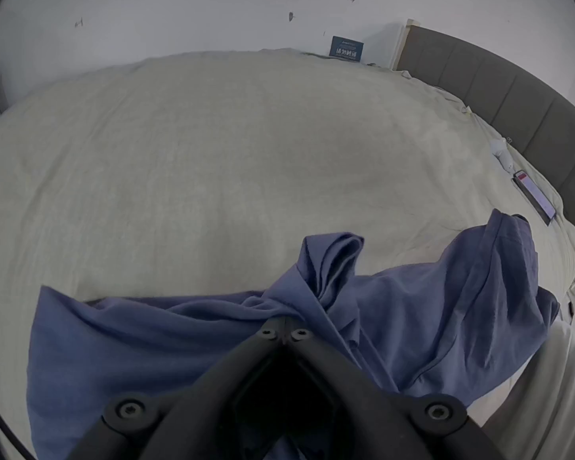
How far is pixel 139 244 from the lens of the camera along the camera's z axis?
147 mm

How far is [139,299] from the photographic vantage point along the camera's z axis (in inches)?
4.90

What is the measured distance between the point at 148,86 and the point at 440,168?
567 millimetres

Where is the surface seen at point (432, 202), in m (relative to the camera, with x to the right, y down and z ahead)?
(0.176, -0.032, 0.236)

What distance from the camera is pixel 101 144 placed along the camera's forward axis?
209 millimetres

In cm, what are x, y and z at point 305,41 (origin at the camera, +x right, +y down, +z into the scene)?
(8.6, -88.3, 80.6)

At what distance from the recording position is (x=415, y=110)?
17.17 inches

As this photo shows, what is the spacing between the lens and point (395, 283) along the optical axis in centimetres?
13.6

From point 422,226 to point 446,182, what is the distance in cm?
12.7

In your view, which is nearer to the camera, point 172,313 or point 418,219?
point 172,313

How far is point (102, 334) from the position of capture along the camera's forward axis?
98mm

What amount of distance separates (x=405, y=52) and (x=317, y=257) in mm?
1253

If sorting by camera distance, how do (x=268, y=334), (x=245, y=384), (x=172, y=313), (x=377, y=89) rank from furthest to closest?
(x=377, y=89)
(x=172, y=313)
(x=268, y=334)
(x=245, y=384)

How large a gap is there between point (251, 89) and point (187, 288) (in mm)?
365

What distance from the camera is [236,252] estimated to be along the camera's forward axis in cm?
16.0

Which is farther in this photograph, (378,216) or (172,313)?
(378,216)

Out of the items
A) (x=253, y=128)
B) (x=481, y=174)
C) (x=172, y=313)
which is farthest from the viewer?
(x=481, y=174)

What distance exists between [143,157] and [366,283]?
24.6 centimetres

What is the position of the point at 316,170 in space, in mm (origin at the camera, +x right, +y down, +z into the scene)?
(31, -63, 230)

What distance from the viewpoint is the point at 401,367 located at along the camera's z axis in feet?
0.385

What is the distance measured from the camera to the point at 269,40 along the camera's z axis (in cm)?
76.9

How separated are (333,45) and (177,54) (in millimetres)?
732

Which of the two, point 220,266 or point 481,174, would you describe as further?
point 481,174
